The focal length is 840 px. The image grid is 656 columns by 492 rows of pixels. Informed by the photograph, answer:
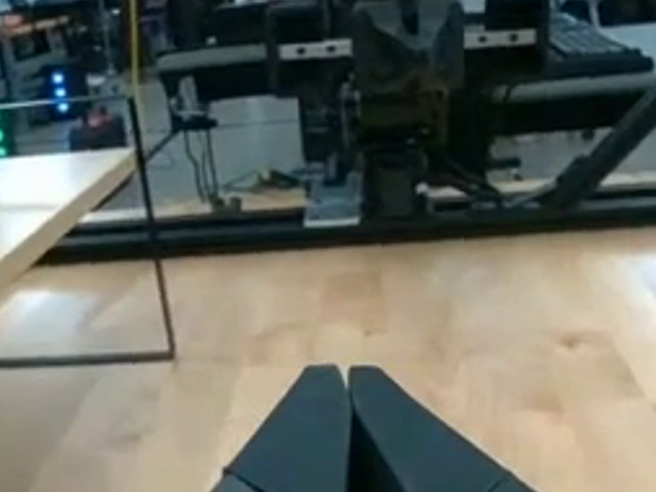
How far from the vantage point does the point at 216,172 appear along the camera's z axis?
1073mm

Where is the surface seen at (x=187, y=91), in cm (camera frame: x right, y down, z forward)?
(-21.9, -23.7, 129.1)

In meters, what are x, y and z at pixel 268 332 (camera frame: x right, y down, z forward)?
(-0.046, 0.065, 0.622)

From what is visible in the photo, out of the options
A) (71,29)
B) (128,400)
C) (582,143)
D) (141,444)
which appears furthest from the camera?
(71,29)

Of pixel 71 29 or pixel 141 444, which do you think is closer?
pixel 141 444

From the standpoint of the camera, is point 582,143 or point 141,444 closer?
point 141,444

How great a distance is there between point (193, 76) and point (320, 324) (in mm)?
689

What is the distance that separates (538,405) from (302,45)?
0.931ft

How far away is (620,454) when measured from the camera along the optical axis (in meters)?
0.41

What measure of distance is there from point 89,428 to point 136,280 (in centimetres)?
29.9

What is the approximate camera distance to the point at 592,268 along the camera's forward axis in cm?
69.0

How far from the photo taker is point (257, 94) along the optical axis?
1.21 meters

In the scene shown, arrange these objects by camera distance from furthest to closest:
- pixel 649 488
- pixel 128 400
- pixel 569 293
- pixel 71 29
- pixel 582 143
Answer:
pixel 71 29 → pixel 582 143 → pixel 569 293 → pixel 128 400 → pixel 649 488

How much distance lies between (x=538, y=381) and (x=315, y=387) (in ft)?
1.46

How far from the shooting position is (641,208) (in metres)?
0.78

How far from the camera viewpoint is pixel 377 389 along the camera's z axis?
0.321 feet

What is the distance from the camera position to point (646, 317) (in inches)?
23.40

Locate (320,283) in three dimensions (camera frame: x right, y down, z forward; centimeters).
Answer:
(-0.8, 3.2, 70.8)

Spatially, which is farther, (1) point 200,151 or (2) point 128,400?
(1) point 200,151

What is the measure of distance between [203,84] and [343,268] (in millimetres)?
584

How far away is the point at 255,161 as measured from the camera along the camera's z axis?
1098 millimetres

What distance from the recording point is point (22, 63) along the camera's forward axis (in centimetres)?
477.7

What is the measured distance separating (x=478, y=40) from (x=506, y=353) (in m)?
0.21
